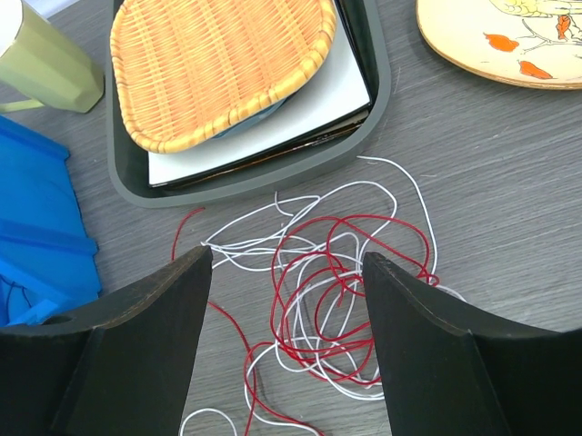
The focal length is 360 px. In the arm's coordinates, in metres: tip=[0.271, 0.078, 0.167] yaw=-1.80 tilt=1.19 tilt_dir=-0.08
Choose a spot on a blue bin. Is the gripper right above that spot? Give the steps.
Blue bin: pixel (49, 277)
Spot straight below the gripper: (352, 289)
Offset right in the image ≈ -0.250 m
Offset up in the image ≈ 0.010 m
Image right, in the arm's axes = (cos(yaw), sin(yaw)) = (cos(-1.80), sin(-1.80)) = (-0.227, -0.974)
Image up, in the arm's axes = (-sin(yaw), cos(yaw)) = (0.974, -0.227)
Move = offset right · image right + offset up · image up = -0.250 · (-0.227, -0.974) + 0.010 · (0.974, -0.227) = (0.066, 0.241) m
New position = tip + move = (0.271, 0.078) + (0.066, 0.241) = (0.337, 0.319) m
Distance to move = √(0.066² + 0.241²) = 0.250 m
Lined up (within 0.02 m)? 0.250 ≥ 0.02, so no
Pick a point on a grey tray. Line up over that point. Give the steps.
Grey tray: pixel (279, 173)
Spot straight below the gripper: (352, 289)
Offset right in the image ≈ -0.038 m
Offset up in the image ≈ 0.079 m
Image right, in the arm's axes = (cos(yaw), sin(yaw)) = (cos(-1.80), sin(-1.80)) = (-0.227, -0.974)
Image up, in the arm's axes = (-sin(yaw), cos(yaw)) = (0.974, -0.227)
Move = offset right · image right + offset up · image up = -0.038 · (-0.227, -0.974) + 0.079 · (0.974, -0.227) = (0.086, 0.019) m
New position = tip + move = (0.271, 0.078) + (0.086, 0.019) = (0.357, 0.097) m
Distance to move = √(0.086² + 0.019²) = 0.088 m
Lined up before the move (within 0.02 m)? 0.088 ≥ 0.02, so no
